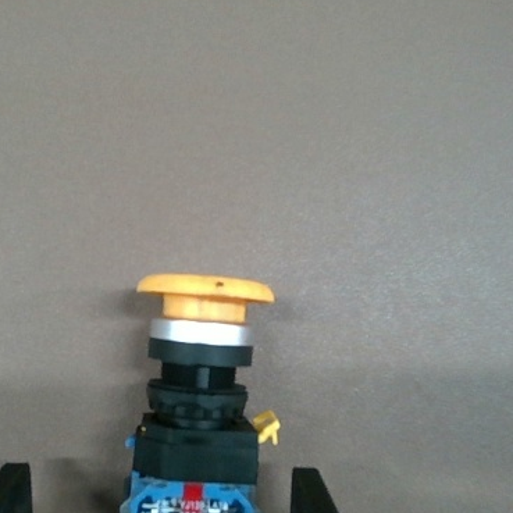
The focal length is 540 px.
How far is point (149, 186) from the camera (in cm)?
17.3
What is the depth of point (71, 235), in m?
0.169
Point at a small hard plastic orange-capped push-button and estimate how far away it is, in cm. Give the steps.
Location: (192, 296)
Edge pixels: (141, 292), (262, 303)
Size in the image = √((262 - 141)² + (303 - 292)²) = 121 px
Real size ≈ 3.3 cm
Depth = focal length · real size / size in the image = 540 · 3.3 / 121 = 14.7 cm
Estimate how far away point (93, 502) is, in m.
0.161
